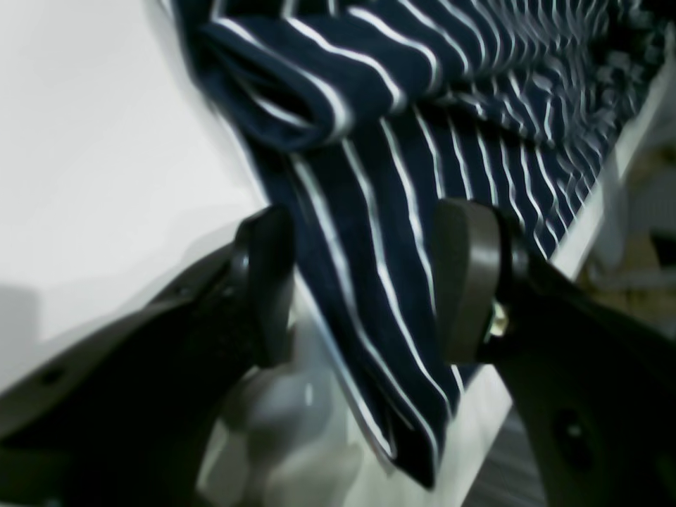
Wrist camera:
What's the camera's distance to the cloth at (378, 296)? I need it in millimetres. About 159 mm from the camera.
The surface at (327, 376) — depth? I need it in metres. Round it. Maybe 0.15 m.
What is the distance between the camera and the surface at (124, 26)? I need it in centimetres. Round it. Maybe 12 cm.
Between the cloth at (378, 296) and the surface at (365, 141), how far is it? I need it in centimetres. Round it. Roughly 6 cm.
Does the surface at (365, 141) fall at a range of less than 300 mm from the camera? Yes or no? yes
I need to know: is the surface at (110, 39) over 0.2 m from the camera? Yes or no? no
